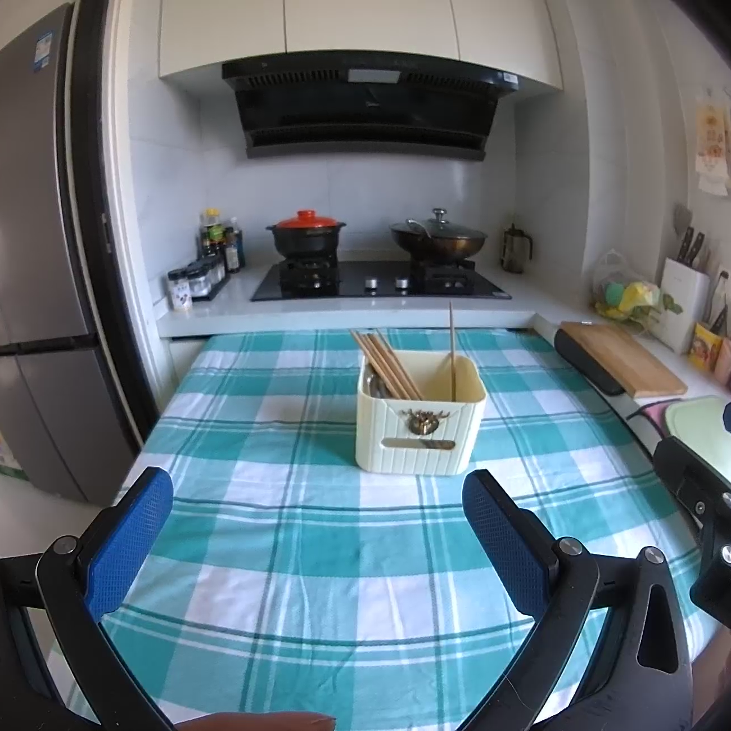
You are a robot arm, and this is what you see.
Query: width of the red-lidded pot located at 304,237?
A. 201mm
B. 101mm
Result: A. 201mm
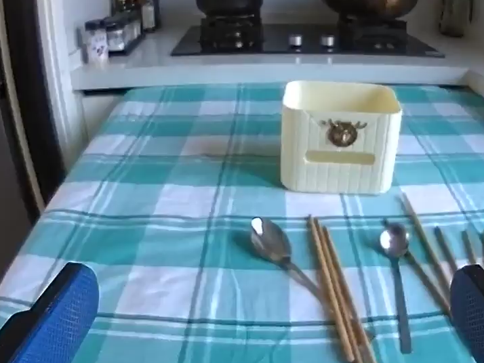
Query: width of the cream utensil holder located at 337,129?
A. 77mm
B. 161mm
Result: B. 161mm
